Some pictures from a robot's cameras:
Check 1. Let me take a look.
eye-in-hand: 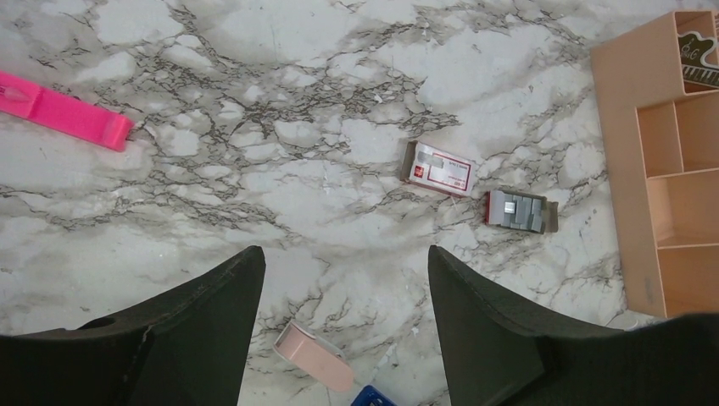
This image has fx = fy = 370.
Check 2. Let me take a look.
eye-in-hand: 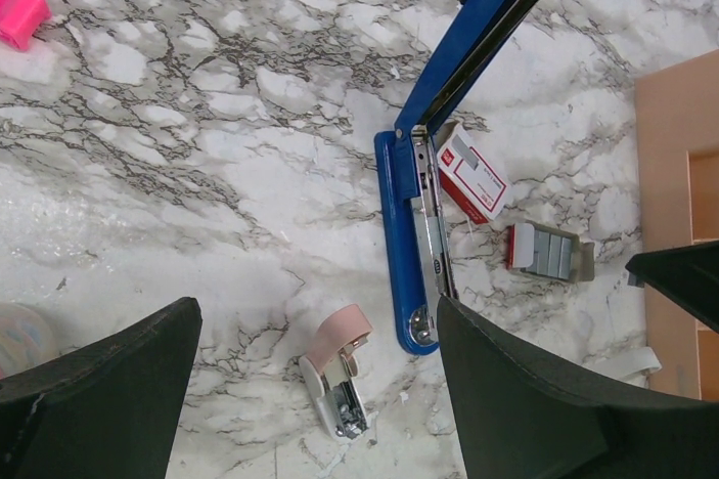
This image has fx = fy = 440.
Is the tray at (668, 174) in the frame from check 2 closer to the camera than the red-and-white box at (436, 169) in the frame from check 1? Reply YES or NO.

NO

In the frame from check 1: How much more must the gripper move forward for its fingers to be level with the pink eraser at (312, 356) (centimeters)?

1.2 centimeters

